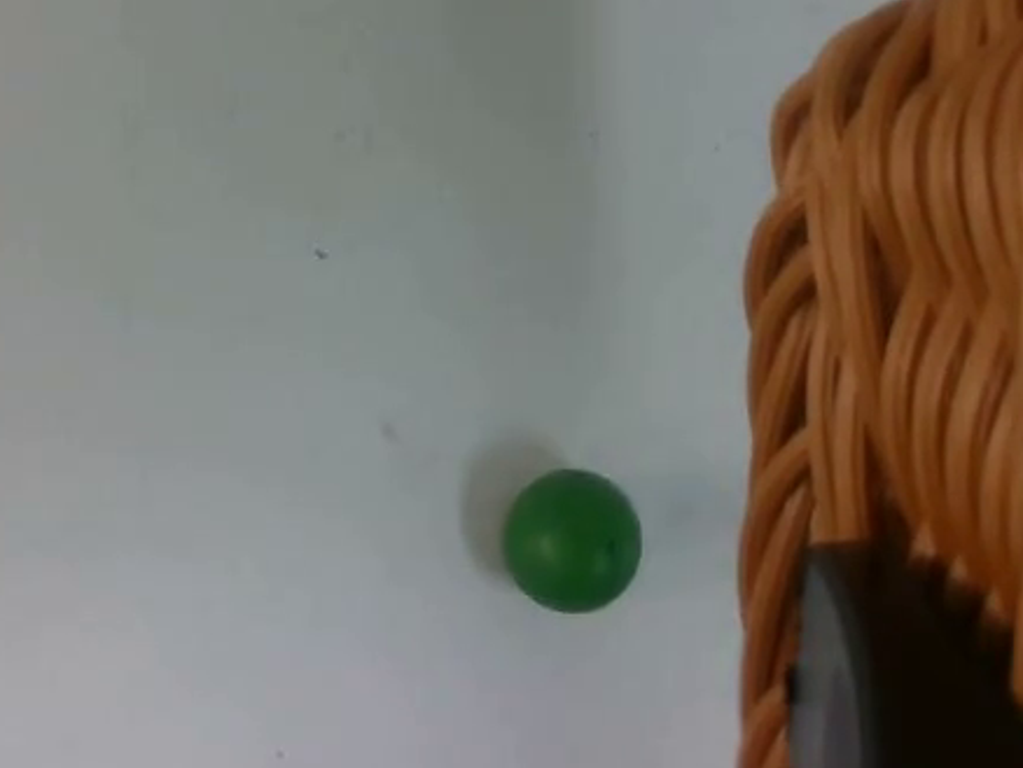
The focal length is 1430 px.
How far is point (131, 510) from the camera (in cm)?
41.4
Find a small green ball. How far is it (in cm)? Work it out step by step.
Location: (573, 535)
Opposite edges: (523, 492), (622, 591)
Apparent span = √((622 − 523)² + (591 − 492)²) = 140 px
Actual span ≈ 4.3 cm
Depth = focal length × actual span / apparent span = 1430 × 4.3 / 140 = 43.9 cm
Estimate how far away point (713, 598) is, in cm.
51.2
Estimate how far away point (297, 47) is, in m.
0.45
